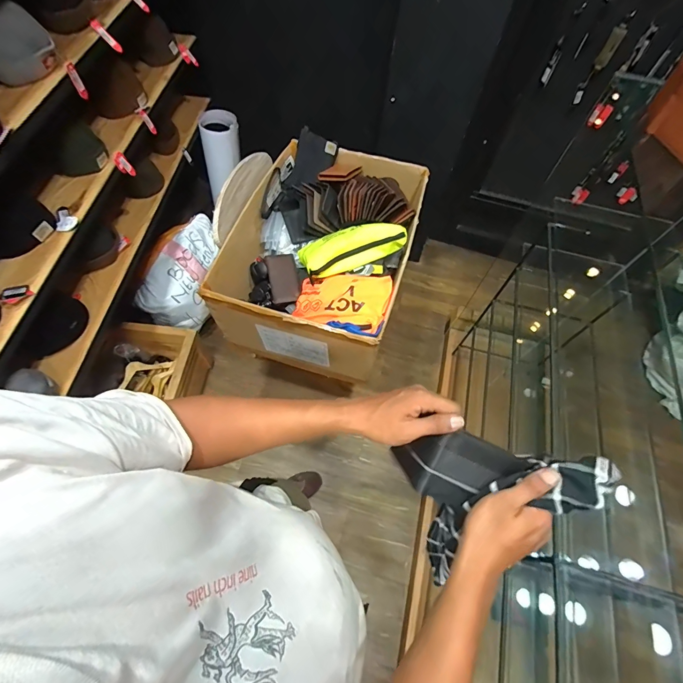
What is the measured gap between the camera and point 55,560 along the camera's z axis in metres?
0.20

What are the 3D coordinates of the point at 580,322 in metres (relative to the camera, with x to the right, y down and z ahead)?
(0.854, -0.070, 1.268)

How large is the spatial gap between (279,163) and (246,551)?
3.794 feet

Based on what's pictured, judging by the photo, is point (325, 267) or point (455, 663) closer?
point (455, 663)

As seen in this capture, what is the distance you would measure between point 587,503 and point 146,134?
139.7cm

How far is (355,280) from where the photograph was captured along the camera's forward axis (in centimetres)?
94.8

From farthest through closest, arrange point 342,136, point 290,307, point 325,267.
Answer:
point 342,136 → point 290,307 → point 325,267

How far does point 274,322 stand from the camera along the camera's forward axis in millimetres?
927

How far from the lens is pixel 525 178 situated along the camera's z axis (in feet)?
5.01

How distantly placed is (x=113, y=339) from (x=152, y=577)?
1.43 metres

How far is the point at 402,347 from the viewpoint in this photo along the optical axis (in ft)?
5.54

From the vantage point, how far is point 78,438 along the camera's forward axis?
266mm

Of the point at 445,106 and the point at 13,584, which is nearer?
the point at 13,584

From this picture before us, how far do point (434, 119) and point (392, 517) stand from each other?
1.53 m

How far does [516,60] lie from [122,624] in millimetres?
1652

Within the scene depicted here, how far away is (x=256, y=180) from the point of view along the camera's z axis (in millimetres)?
1114

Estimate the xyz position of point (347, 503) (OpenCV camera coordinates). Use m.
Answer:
(0.025, 0.643, 1.412)

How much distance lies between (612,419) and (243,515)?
143.4cm

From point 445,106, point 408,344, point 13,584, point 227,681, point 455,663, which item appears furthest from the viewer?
point 408,344

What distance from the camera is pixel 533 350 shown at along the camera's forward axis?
5.228 feet

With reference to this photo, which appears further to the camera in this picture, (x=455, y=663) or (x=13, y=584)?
(x=455, y=663)

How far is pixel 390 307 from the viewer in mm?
931

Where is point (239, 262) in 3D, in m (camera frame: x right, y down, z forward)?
(-0.302, -0.234, 1.052)
